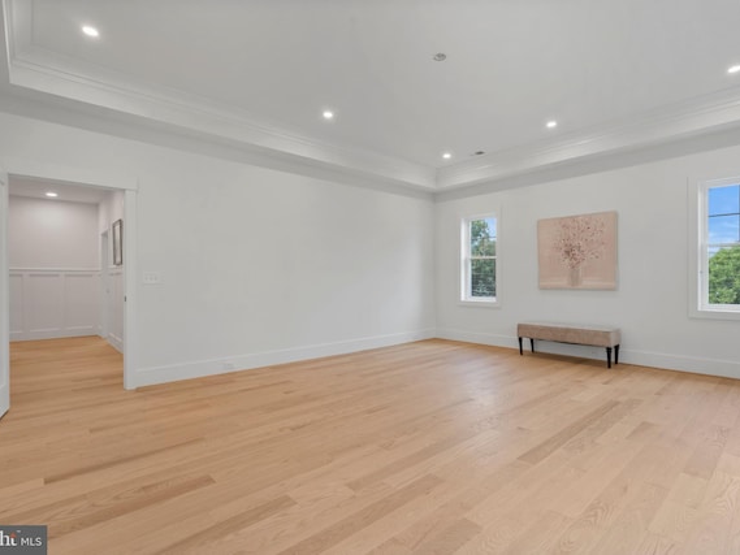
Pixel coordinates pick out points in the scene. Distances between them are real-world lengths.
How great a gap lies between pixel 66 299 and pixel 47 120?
534 centimetres

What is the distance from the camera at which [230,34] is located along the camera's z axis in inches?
122

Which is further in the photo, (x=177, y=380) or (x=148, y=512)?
(x=177, y=380)

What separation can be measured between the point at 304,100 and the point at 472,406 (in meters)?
3.52

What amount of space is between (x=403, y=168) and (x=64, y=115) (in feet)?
14.4

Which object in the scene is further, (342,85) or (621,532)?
(342,85)

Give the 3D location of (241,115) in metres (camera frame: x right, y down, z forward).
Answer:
(-1.48, -1.87, 4.52)

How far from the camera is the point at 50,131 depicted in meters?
3.70

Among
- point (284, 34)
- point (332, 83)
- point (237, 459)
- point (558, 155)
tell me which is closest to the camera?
point (237, 459)

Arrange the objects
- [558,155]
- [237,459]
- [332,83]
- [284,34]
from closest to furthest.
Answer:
[237,459] → [284,34] → [332,83] → [558,155]

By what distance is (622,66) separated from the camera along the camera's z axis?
11.7ft

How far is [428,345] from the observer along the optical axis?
21.7ft

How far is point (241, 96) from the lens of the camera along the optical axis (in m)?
4.13

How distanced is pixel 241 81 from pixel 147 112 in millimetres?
1024

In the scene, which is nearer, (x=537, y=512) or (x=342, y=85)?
(x=537, y=512)

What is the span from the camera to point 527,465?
235cm

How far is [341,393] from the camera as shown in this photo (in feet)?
12.7

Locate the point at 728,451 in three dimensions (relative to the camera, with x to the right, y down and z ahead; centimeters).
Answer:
(232, 113, 251)

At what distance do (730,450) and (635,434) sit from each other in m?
0.51

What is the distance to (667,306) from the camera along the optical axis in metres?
4.77

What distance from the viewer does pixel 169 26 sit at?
2.99 meters

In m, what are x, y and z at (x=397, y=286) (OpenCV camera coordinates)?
(0.47, 0.16, 6.76)

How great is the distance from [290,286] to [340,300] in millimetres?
885
